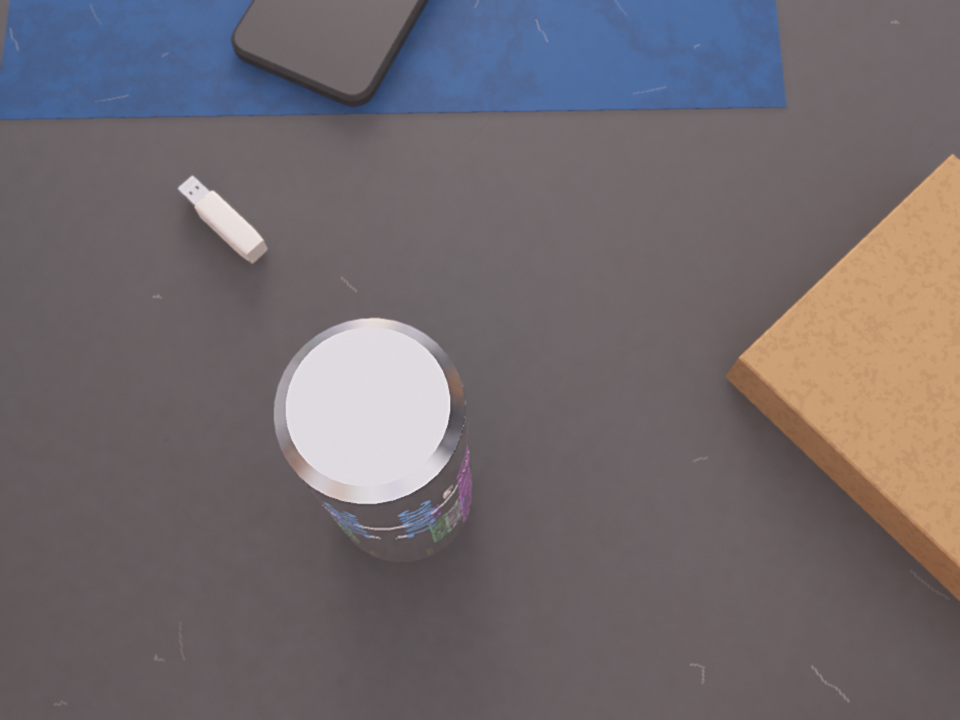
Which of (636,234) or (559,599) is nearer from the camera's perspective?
(559,599)

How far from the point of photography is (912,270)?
1.419 feet

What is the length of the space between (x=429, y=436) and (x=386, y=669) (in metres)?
0.147

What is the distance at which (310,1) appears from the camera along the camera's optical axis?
49.2cm

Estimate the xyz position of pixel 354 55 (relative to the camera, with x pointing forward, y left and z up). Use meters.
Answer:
(0.484, 0.054, 0.131)

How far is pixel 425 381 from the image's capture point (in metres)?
0.310

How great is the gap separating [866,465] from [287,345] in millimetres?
227

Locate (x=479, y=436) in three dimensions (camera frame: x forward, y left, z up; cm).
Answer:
(44.3, 0.0, -3.0)

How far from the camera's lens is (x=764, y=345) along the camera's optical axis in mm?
424

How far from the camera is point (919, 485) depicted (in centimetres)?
40.8

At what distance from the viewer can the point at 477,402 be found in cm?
44.7

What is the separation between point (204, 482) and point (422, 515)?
0.432 ft

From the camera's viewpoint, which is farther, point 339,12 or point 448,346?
point 339,12

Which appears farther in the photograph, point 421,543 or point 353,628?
point 353,628

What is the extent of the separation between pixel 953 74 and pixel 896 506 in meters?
0.202

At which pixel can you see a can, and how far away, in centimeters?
(379, 436), 30.5 centimeters

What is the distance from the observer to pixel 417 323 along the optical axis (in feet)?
1.499

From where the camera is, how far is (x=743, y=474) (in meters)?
0.437
